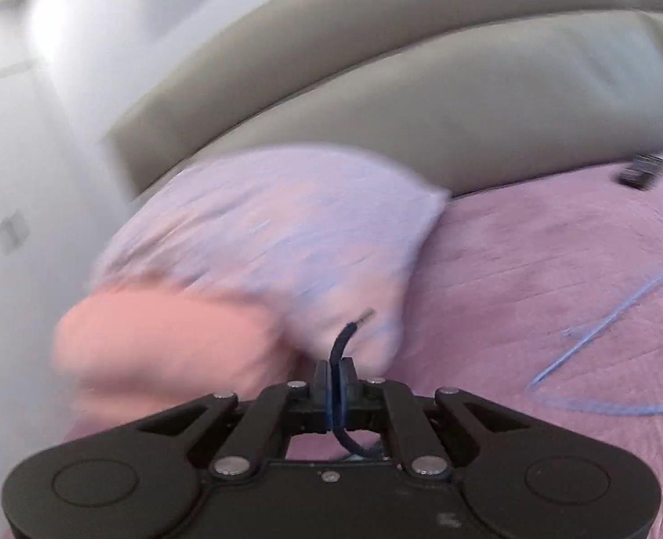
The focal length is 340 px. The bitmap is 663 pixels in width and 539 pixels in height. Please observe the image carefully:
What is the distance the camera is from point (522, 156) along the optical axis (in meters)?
0.554

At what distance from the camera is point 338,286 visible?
322 millimetres

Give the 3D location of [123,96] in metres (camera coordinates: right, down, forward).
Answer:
(-0.783, -0.662, 0.972)

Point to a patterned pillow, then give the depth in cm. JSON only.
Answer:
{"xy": [283, 232], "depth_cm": 35.6}

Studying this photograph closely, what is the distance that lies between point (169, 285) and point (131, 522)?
393mm

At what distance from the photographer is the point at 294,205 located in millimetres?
384

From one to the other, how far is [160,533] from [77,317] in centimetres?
62.1

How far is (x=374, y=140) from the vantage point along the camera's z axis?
2.113 ft

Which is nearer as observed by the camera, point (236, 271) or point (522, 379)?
point (522, 379)

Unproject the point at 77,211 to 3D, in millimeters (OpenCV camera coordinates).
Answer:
(-1153, -277, 1193)

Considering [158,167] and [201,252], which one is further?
[158,167]

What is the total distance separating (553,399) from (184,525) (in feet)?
0.943

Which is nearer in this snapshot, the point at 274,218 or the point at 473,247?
the point at 274,218

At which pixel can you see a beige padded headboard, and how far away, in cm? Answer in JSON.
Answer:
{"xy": [419, 83], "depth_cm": 57.2}

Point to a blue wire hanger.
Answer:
(589, 337)

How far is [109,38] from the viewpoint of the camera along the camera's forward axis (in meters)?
0.839

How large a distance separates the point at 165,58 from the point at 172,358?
103.5cm

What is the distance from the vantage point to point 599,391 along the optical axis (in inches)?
7.90

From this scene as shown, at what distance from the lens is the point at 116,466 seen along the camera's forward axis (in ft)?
0.153

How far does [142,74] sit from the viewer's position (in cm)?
90.7
